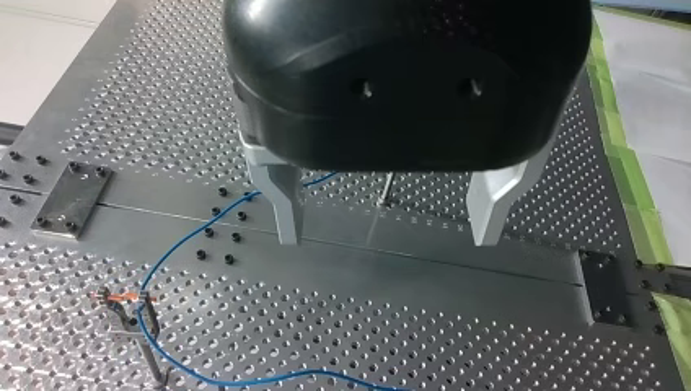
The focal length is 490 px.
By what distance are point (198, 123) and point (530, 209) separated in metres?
0.457

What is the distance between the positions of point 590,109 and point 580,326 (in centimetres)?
40.9

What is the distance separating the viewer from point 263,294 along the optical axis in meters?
0.526

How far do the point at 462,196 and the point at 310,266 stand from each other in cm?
23.1

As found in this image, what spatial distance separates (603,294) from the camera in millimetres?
590

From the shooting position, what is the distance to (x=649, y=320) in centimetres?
58.2

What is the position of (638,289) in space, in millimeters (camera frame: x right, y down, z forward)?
(350, 96, 607)

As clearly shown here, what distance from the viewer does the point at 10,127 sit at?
0.640 meters

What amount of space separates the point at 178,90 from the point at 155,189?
0.179 m

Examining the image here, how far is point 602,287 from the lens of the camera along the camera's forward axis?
59.6 cm

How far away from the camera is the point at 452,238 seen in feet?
2.000

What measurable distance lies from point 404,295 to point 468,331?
0.254 feet

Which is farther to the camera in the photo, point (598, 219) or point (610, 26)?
point (610, 26)

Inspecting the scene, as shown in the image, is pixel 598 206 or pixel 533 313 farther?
pixel 598 206

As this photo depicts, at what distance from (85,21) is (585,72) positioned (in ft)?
5.360

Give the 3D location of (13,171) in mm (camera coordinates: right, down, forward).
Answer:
(-386, -45, 568)

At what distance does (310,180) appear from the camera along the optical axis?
63.0 cm

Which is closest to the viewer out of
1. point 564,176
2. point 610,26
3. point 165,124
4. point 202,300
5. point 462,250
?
point 202,300

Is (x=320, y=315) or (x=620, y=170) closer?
(x=320, y=315)

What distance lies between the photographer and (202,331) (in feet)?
1.613

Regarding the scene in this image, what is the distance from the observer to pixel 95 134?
0.621 m

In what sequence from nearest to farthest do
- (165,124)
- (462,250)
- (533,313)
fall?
(533,313), (462,250), (165,124)

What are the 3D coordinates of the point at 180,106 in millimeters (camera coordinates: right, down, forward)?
(-232, -141, 673)
